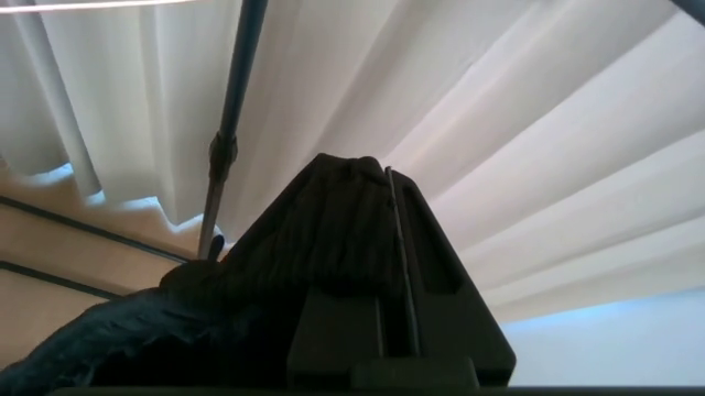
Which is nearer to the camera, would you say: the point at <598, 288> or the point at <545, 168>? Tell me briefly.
The point at <545, 168> is nearer.

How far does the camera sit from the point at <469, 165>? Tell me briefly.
Depth: 65 cm.

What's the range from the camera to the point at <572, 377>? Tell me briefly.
Close to 97 cm.

